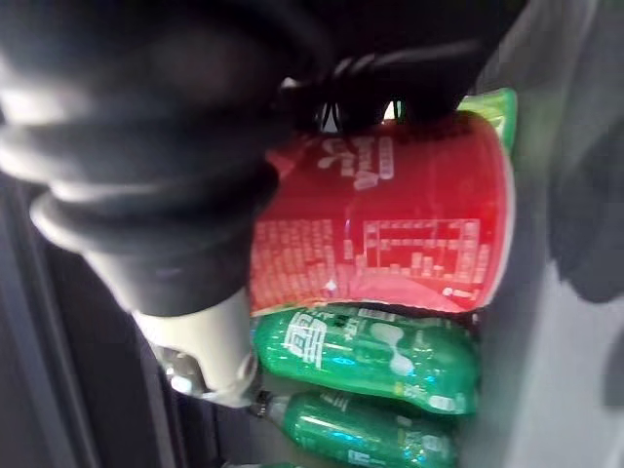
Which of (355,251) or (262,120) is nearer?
(262,120)

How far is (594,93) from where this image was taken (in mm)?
86

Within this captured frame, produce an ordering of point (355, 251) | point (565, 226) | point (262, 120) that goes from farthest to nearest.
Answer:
point (565, 226), point (355, 251), point (262, 120)

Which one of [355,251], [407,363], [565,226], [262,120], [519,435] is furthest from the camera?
[407,363]

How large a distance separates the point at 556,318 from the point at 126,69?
14.3 centimetres

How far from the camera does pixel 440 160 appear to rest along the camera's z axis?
0.074 m

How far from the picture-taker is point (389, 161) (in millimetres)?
76

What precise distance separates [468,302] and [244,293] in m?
0.059

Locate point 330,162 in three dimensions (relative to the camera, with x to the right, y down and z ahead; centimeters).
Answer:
(0.7, -2.2, 7.8)

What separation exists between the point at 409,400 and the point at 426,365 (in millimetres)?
29

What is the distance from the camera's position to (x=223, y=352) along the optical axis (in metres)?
0.075

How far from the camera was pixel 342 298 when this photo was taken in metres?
0.086

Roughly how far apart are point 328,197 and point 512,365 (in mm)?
140

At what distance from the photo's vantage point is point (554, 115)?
0.365 ft

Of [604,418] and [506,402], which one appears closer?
[604,418]

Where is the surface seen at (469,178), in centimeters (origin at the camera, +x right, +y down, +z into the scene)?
(3.9, -1.6, 7.0)

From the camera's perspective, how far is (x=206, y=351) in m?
0.073

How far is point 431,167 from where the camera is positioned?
0.241ft

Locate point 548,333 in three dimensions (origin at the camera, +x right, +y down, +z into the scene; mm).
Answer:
(94, 34, 113)

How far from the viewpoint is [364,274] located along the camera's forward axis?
7.8 cm

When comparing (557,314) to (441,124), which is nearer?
(441,124)

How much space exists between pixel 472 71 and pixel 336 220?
0.045 meters

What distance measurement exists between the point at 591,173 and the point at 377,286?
7.6 centimetres
